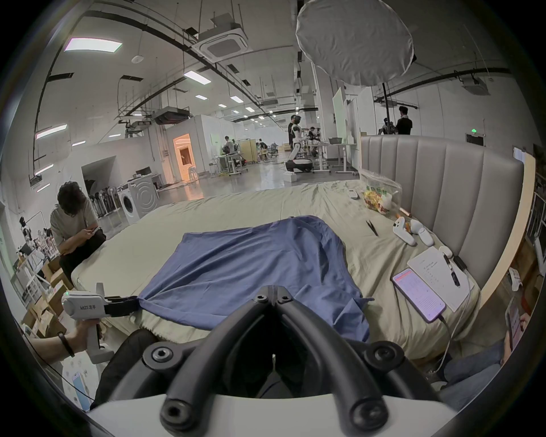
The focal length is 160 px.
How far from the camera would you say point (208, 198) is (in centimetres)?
130.4

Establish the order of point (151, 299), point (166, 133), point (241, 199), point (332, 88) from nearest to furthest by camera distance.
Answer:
point (151, 299) < point (241, 199) < point (332, 88) < point (166, 133)

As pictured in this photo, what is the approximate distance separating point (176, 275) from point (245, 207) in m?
0.58

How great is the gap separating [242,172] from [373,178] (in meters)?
5.71

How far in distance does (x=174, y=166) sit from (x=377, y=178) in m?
8.48

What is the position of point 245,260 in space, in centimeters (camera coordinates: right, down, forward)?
(-8.8, 13.3, 50.3)

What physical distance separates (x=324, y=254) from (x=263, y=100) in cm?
830.0

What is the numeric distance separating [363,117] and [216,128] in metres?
6.61

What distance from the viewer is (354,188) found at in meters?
0.97

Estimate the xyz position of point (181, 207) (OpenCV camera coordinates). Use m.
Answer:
(-0.762, -0.090, 1.195)

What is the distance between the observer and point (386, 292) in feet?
0.97

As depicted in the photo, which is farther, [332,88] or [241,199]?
[332,88]

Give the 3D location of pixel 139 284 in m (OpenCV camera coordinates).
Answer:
(-0.476, 0.235, 0.414)

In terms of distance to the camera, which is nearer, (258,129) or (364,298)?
(364,298)

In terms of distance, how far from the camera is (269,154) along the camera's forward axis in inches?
267.95

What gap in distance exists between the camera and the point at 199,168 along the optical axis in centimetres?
678.6

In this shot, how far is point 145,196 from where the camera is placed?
7.614 feet

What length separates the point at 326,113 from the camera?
15.744ft

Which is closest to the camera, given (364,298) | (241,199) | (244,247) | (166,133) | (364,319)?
(364,319)

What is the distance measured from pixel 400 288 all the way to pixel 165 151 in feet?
29.16

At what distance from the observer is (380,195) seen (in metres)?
0.58

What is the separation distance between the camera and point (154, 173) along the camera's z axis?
247.44 inches

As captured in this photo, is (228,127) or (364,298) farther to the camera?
(228,127)
